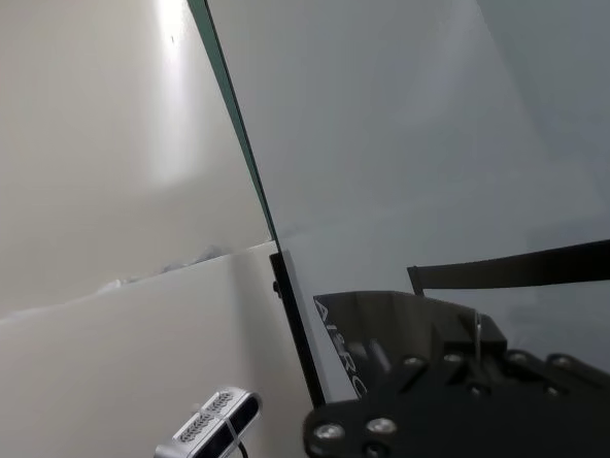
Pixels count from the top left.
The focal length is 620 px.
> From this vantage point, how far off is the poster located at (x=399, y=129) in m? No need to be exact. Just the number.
0.4
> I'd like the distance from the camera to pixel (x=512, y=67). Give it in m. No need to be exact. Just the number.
0.3
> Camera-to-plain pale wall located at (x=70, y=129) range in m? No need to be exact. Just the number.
1.4
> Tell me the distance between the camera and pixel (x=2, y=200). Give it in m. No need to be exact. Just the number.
1.3
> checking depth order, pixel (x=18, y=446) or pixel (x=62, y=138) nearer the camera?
pixel (x=18, y=446)
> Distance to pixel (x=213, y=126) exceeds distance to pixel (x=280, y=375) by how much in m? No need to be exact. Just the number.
0.3
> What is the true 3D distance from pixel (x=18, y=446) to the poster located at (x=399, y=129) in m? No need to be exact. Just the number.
0.9
